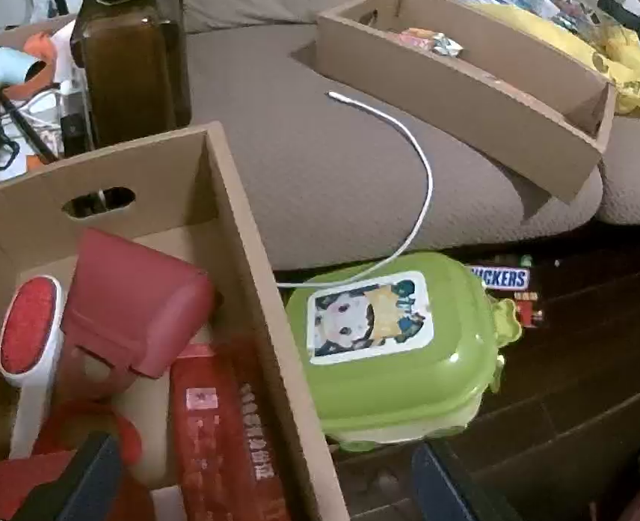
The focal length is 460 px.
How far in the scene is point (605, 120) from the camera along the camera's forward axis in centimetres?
46.2

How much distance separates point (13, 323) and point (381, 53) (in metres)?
0.48

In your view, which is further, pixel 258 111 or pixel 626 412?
pixel 626 412

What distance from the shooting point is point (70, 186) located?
0.35 meters

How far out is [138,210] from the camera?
403mm

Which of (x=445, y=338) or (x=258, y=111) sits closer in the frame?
(x=445, y=338)

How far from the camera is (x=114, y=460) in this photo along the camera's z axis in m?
0.10

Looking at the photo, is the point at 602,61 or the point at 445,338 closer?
the point at 445,338

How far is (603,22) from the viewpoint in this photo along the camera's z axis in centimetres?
62.8

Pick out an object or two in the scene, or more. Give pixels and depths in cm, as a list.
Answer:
- dark candy wrapper (499, 278): 92.4 cm

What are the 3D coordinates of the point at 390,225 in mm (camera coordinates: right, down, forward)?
(78, -39, 504)

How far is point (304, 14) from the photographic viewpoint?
68.0 centimetres

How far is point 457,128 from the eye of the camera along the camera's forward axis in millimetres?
522

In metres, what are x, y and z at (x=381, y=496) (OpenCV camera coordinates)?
(0.104, 0.364, 0.650)

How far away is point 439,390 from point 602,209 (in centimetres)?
43.2

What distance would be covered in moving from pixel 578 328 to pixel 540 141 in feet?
1.88

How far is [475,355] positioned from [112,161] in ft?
1.31

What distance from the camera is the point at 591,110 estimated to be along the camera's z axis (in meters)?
0.57
